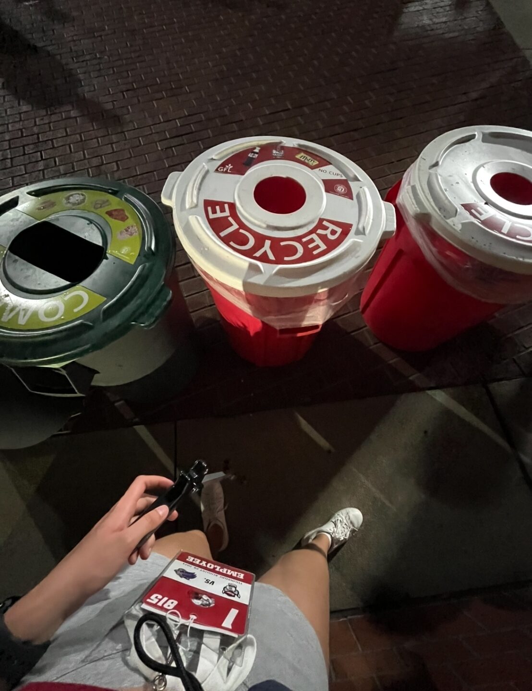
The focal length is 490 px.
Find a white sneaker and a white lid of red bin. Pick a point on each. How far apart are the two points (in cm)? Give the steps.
White sneaker: at (213, 509), depth ≈ 150.1 cm
White lid of red bin: at (278, 216), depth ≈ 118.4 cm
Difference across the image ≈ 84.6 cm
Depth difference = 150.1 - 118.4 = 31.7 cm
Total distance = sqrt(difference across the image^2 + depth difference^2) = sqrt(84.6^2 + 31.7^2) = 90.3 cm
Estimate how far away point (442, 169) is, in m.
1.32
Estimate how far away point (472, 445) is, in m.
1.66
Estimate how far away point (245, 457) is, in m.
1.62
